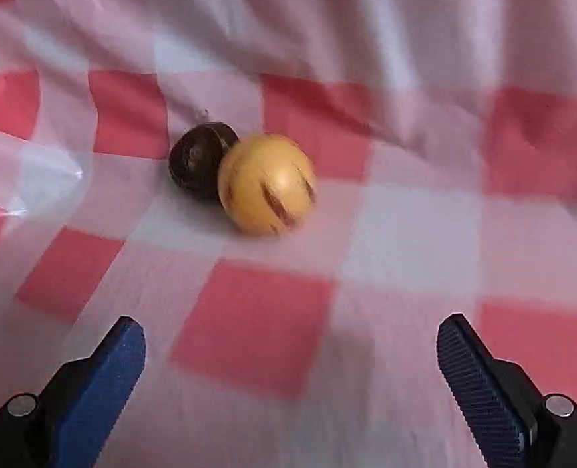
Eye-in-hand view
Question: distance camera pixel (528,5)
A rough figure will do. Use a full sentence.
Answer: From the lens, pixel (528,5) is about 12 centimeters away.

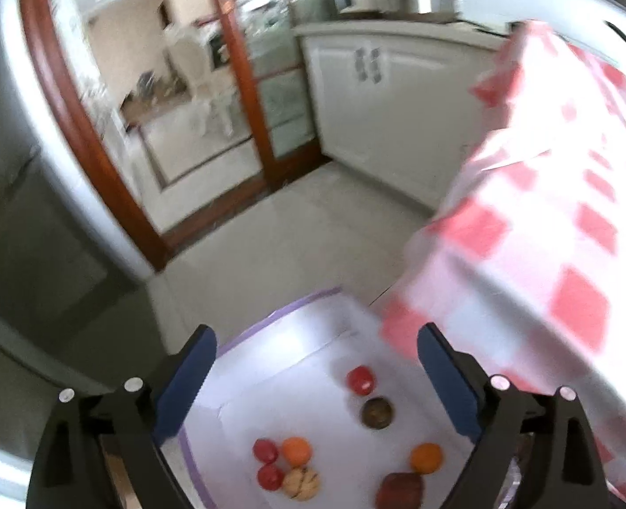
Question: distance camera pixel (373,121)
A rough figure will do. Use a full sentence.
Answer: From the lens, pixel (373,121) is about 98 centimeters away.

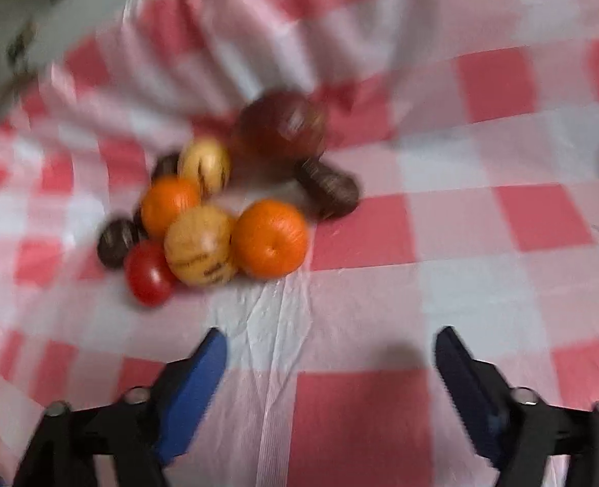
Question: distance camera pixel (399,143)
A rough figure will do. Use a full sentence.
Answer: From the lens, pixel (399,143) is about 22 centimeters away.

